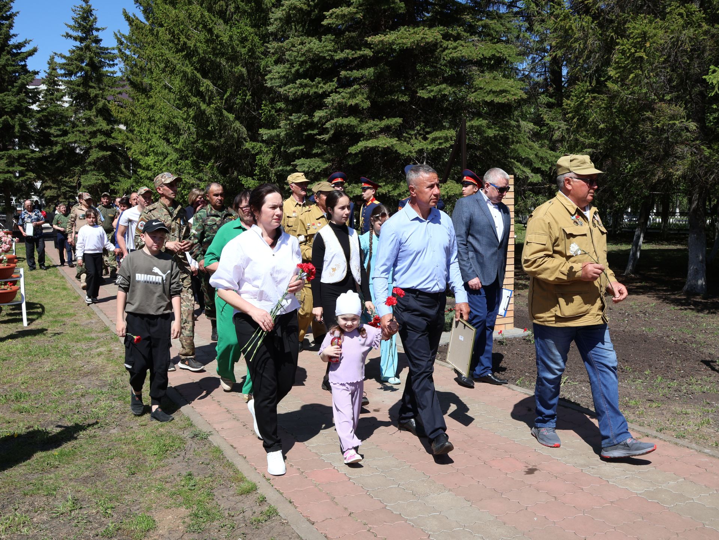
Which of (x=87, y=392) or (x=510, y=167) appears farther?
(x=510, y=167)

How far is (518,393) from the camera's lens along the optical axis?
6.45 m

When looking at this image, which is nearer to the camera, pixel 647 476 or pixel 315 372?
pixel 647 476

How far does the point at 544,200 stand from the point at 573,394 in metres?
14.9

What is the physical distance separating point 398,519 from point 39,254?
20.0 m

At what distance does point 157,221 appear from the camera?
19.1 feet

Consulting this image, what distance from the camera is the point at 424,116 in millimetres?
14406

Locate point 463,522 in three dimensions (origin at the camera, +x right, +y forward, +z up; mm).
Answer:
(651, 3742, -1586)

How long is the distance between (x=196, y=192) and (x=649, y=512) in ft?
21.7

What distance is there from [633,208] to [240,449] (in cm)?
1813

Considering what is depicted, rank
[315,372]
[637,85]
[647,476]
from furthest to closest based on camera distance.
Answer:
[637,85] → [315,372] → [647,476]

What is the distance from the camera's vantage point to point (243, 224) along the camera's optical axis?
656 centimetres

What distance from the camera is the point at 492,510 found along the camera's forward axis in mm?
3889

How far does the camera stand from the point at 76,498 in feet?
13.8

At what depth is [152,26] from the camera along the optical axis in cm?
2748

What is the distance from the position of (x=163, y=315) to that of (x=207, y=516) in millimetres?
2476

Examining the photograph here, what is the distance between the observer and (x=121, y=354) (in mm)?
8516

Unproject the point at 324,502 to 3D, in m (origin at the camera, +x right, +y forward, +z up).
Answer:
(-0.24, 4.02, -1.57)

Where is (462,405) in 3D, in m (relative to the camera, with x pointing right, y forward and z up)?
(1.05, 6.08, -1.38)

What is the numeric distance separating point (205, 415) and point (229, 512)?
2033mm

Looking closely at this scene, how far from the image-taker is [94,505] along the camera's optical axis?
411 centimetres

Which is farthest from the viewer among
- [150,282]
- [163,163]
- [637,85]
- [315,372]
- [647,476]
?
[163,163]

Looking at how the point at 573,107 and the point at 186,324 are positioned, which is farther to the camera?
the point at 573,107
